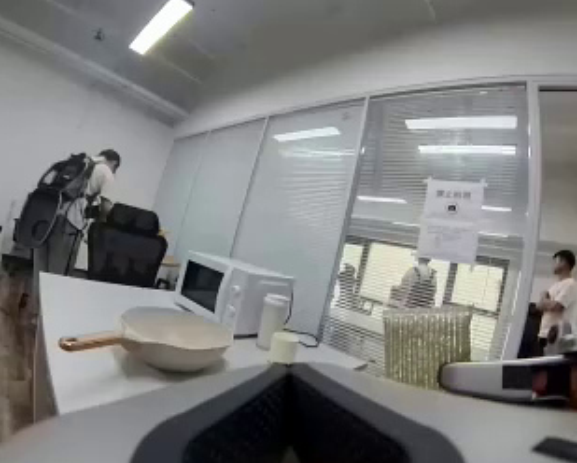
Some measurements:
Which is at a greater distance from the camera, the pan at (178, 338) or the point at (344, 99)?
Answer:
point at (344, 99)
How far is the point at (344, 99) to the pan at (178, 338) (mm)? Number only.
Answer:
2094
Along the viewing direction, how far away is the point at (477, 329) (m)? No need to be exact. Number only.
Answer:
1.26
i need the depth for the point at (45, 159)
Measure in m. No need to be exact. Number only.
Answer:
2.95
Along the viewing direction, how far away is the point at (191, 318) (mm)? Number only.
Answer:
870
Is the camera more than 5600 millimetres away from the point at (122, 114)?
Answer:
No.
